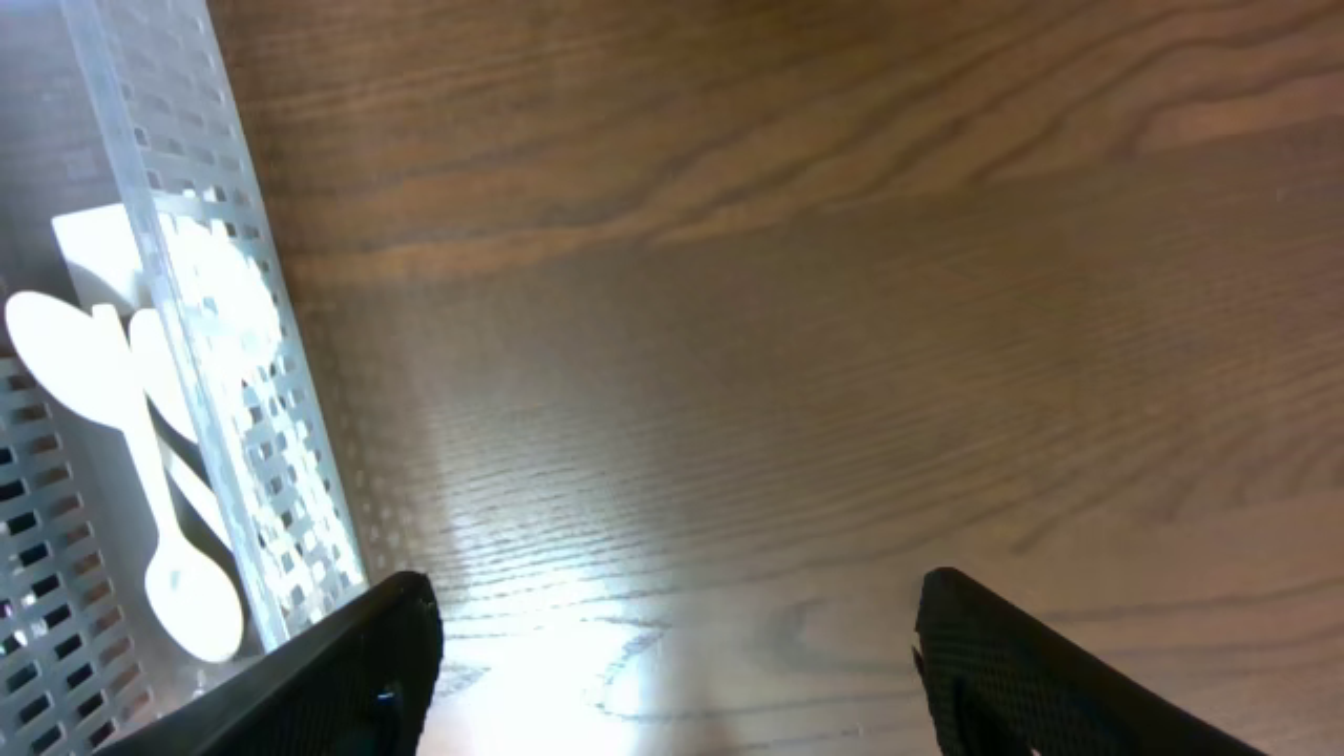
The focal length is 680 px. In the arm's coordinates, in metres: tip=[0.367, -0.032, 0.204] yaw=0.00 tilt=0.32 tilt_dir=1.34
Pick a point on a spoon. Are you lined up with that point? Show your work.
Spoon: at (72, 347)
Spot straight below the gripper: (632, 393)
Gap right in the picture ≈ -0.227 m
Gap up in the picture ≈ 0.022 m
Picture right, in the arm's axes = (cos(yaw), sin(yaw)) = (cos(0.00), sin(0.00)) = (1.000, 0.000)
Picture up, in the arm's axes = (-sin(yaw), cos(yaw)) = (0.000, 1.000)
Move = gap right * picture right + gap up * picture up = -0.227 * (1.000, 0.000) + 0.022 * (0.000, 1.000) = (-0.227, 0.022) m
New position = tip + move = (0.367, -0.032) + (-0.227, 0.022) = (0.140, -0.010) m
Distance to move = sqrt((-0.227)^2 + 0.022^2) = 0.228 m
Lined up (within 0.02 m)? 0.228 >= 0.02, so no
